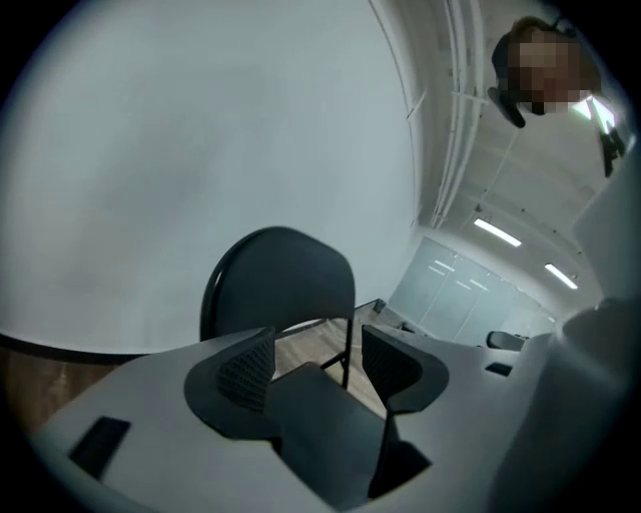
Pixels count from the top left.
nearer to lens (the spot at pixel (317, 185) / the spot at pixel (372, 157)) = The spot at pixel (317, 185)
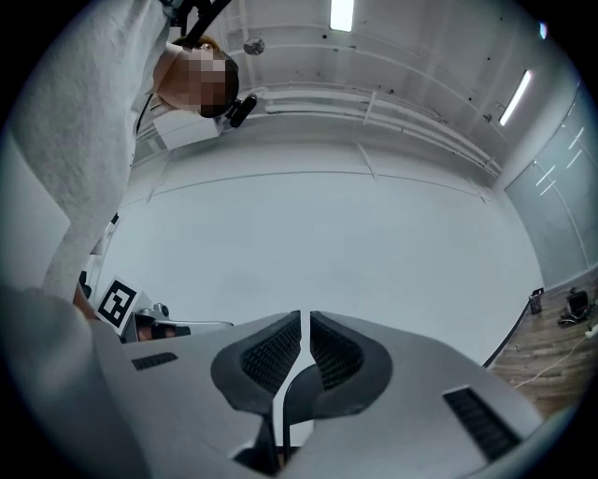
nearer to lens (the spot at pixel (361, 177) / the spot at pixel (236, 255)) = The spot at pixel (236, 255)
